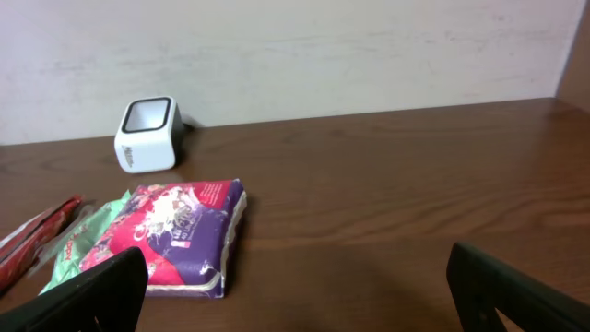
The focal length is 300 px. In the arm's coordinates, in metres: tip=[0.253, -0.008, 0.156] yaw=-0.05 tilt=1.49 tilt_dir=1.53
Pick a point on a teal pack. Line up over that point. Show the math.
Teal pack: pixel (93, 226)
Where the gripper would land: below the picture
Error right in the picture: about -0.212 m
Error up in the picture: about 0.163 m
Picture right, in the arm's axes = (cos(yaw), sin(yaw)) = (cos(-0.05), sin(-0.05)) = (0.999, -0.050)
Picture up, in the arm's axes = (-sin(yaw), cos(yaw)) = (0.050, 0.999)
Move = error right * picture right + error up * picture up = -0.212 * (0.999, -0.050) + 0.163 * (0.050, 0.999) = (-0.204, 0.173) m
New position = tip + move = (0.253, -0.008) + (-0.204, 0.173) = (0.049, 0.165) m
Distance to move = sqrt((-0.204)^2 + 0.173^2) = 0.267 m
Lined up before the move (within 0.02 m)? 0.267 >= 0.02, so no
